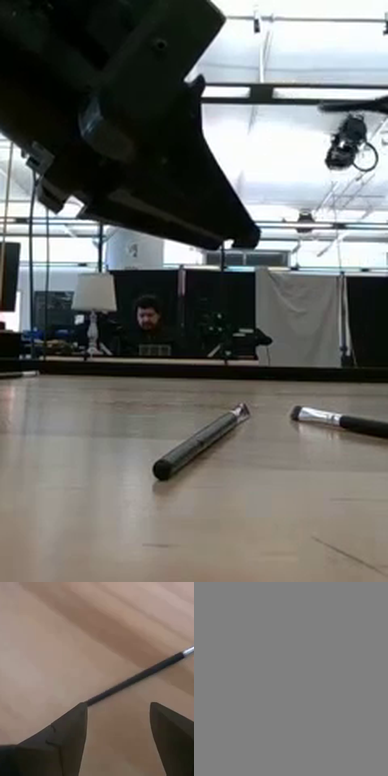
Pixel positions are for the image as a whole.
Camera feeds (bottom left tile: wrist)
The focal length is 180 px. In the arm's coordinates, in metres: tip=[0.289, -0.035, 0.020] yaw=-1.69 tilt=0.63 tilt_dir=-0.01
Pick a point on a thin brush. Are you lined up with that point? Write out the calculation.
Thin brush: at (148, 673)
Going straight down, the gripper lands at: (120, 714)
Error right in the picture ~ 0.026 m
Error up in the picture ~ 0.034 m
Picture right, in the arm's axes = (cos(yaw), sin(yaw)) = (cos(-1.69), sin(-1.69)) = (-0.119, -0.993)
Picture up, in the arm's axes = (-sin(yaw), cos(yaw)) = (0.993, -0.119)
Move = error right * picture right + error up * picture up = 0.026 * (-0.119, -0.993) + 0.034 * (0.993, -0.119) = (0.031, -0.030) m
Target = tip + move = (0.289, -0.035) + (0.031, -0.030) = (0.320, -0.065) m
Distance to move = sqrt(0.031**2 + (-0.030)**2) = 0.043 m
Lined up (within 0.02 m)? 0.043 >= 0.02, so no
